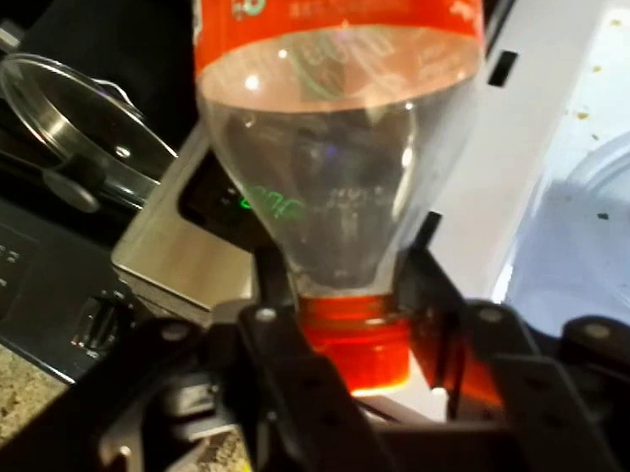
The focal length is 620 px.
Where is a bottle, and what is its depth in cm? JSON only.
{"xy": [337, 28], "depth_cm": 13.6}
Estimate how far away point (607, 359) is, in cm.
11.5
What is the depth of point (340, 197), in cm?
14.8
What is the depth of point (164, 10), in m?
0.468
